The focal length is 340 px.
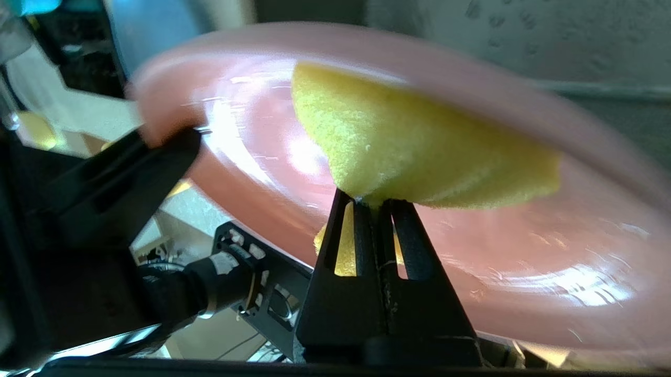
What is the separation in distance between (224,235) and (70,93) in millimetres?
490

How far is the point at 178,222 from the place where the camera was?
9.526ft

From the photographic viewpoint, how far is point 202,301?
47.3 cm

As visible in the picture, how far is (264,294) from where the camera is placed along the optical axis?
1.783 feet

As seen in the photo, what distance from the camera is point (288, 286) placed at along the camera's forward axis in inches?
20.06

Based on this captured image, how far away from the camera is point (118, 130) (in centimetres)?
64.5

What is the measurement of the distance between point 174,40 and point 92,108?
0.429 metres

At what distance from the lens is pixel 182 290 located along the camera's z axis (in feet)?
1.483

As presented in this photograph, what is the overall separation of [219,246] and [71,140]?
0.700 metres

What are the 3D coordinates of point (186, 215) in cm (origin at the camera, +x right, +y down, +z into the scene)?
(-118.1, 21.0, 268.0)

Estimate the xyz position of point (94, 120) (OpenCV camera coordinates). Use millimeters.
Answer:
(-504, -142, 703)

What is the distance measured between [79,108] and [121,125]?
19.3 cm

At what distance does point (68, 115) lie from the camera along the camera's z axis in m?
0.794

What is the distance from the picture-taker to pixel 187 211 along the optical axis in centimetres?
264.1

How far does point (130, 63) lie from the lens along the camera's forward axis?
1.484 ft

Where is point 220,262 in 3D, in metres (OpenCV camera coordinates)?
(-0.174, 0.111, 0.513)
